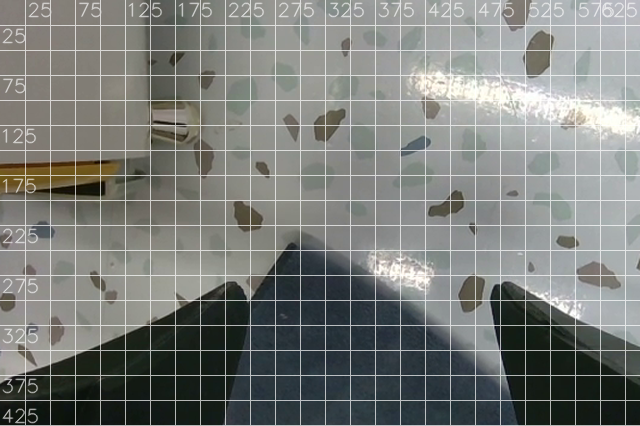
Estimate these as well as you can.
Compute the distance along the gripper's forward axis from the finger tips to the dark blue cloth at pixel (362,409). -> 0.4 in
